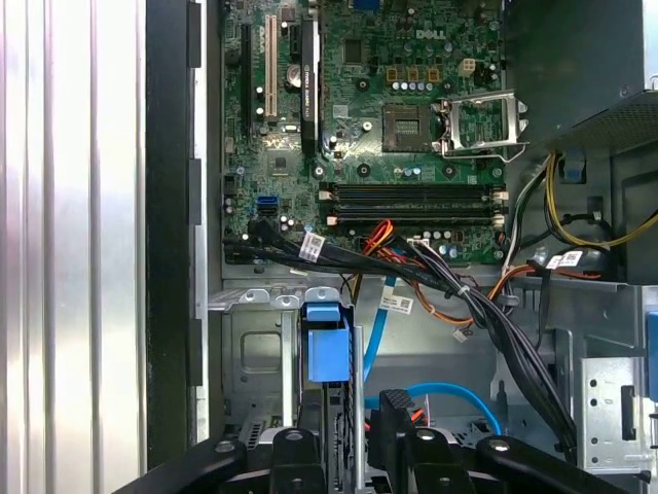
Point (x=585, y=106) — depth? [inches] 10.4in
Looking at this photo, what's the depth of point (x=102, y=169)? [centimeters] 35.6cm
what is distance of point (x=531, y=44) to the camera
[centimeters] 32.9cm
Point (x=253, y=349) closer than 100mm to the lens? No
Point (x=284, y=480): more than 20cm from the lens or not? No
